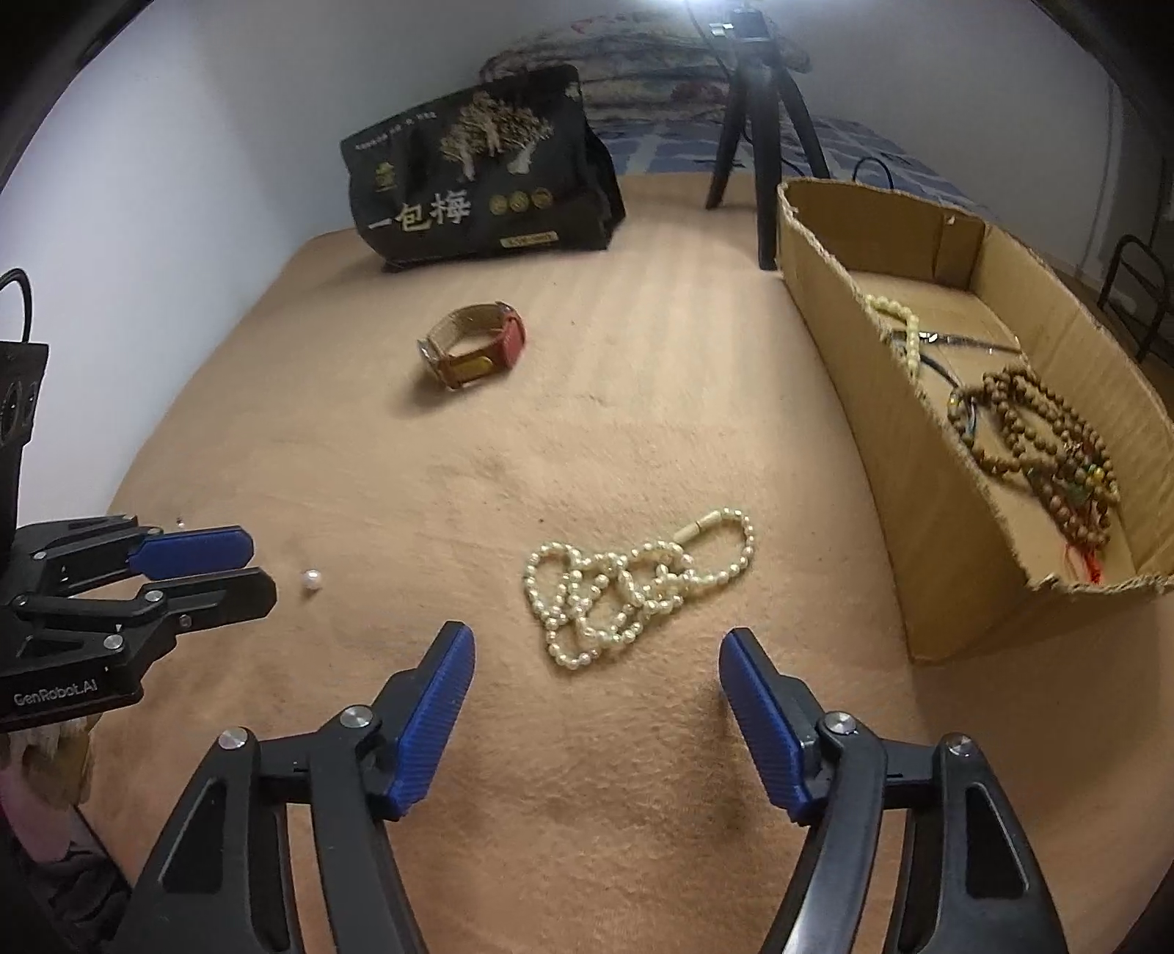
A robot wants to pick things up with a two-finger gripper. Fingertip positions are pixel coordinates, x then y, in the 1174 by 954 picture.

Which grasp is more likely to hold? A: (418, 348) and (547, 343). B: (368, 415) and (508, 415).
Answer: A

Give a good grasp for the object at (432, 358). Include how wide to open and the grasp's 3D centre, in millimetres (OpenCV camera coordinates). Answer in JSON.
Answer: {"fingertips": [[412, 378], [540, 321]], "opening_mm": 78, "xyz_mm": [-64, -89, 233]}

